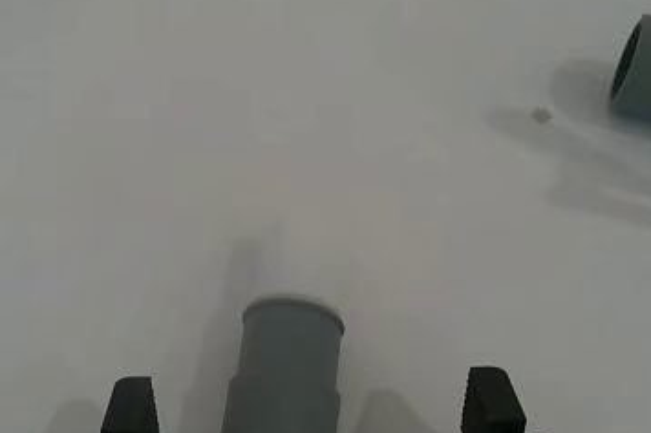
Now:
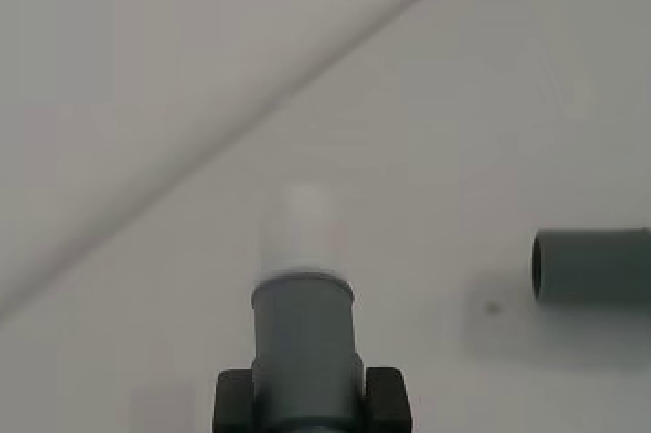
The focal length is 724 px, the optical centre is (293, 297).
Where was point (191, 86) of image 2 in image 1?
out of view
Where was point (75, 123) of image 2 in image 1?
out of view
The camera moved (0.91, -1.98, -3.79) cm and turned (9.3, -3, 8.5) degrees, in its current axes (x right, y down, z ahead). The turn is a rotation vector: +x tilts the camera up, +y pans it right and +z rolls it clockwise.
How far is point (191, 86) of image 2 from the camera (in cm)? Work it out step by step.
In image 1: out of view, so can't triangulate
Depth ≈ 33.1 cm
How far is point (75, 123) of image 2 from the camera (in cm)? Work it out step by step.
In image 1: out of view, so can't triangulate
Depth ≈ 31.4 cm
